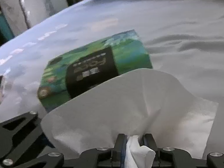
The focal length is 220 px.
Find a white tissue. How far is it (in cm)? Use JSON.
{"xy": [137, 102], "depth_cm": 13.7}
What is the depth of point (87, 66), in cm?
23.4
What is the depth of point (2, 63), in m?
0.528
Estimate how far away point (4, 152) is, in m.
0.135
